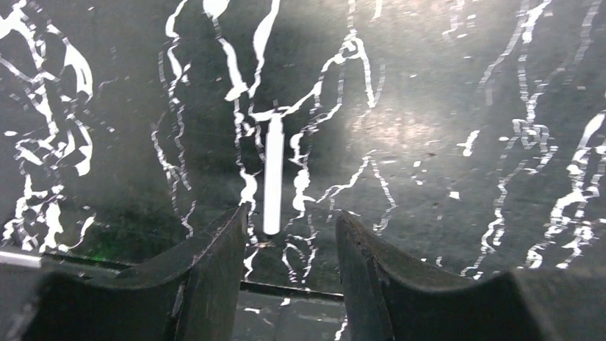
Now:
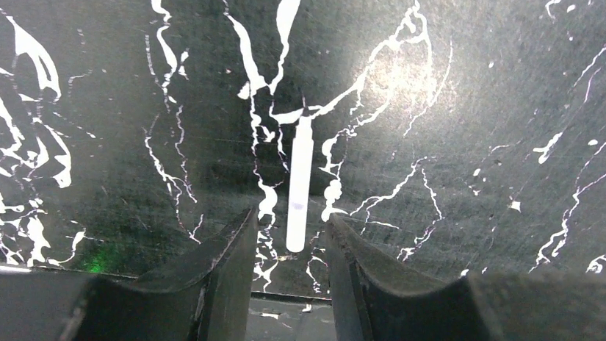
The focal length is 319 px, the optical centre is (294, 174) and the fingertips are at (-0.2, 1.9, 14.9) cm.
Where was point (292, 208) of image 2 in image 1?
[268, 195]
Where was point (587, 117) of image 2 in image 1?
[494, 117]
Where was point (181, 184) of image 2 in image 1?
[178, 172]
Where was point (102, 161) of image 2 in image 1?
[117, 151]
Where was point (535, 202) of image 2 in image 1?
[469, 192]
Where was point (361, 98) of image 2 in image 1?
[318, 101]
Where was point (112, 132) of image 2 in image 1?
[127, 127]
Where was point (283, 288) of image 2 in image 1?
[263, 277]
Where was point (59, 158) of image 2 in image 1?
[83, 149]
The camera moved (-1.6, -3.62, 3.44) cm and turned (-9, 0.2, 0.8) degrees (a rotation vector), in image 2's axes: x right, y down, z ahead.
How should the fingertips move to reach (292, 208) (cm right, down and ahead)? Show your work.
Match in image 1: (268, 195)
Lens distortion: small
Without the rotation = (268, 195) rotated by (9, -0.2, -0.8) degrees = (267, 145)
Parallax in y = 145 - 208 = -63 px
Pixels from centre = 145 - 174 = -29 px
Depth = (focal length * move down - pixels from centre * move ahead) / parallax = (319 * (-3.62) - (-29) * 3.44) / (-63) = (-1154.78 - (-99.76)) / (-63) = -1055.02 / (-63) = 16.7 cm
Right of the camera = (x - centre x) * depth / focal length = (292 - 294) * 16.7 / 319 = -0.1 cm
Down from the camera = (y - centre y) * depth / focal length = (208 - 174) * 16.7 / 319 = 1.8 cm
From the fingertips = (right, down, depth) - fingertips = (-0.1, 1.8, 16.7) - (-0.2, 1.9, 14.9) = (0.1, -0.1, 1.8) cm
Would closing now pinch that exact spot? maybe
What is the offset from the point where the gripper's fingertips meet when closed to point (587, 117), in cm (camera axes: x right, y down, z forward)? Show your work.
Match in image 1: (494, 117)
Lens distortion: small
Without the rotation = (494, 117) rotated by (9, -0.2, -0.8) degrees = (500, 61)
Parallax in x = 500 - 587 = -87 px
Pixels from centre = 500 - 294 = 206 px
Depth = (focal length * move right - pixels from centre * move ahead) / parallax = (319 * (-1.6) - 206 * 3.44) / (-87) = (-510.4 - 708.64) / (-87) = -1219.04 / (-87) = 14.0 cm
Right of the camera: about 13.1 cm
Down from the camera: about -2.6 cm
From the fingertips = (right, down, depth) - fingertips = (13.1, -2.6, 14.0) - (-0.2, 1.9, 14.9) = (13.3, -4.5, -0.9) cm
Would closing now pinch that exact spot? no
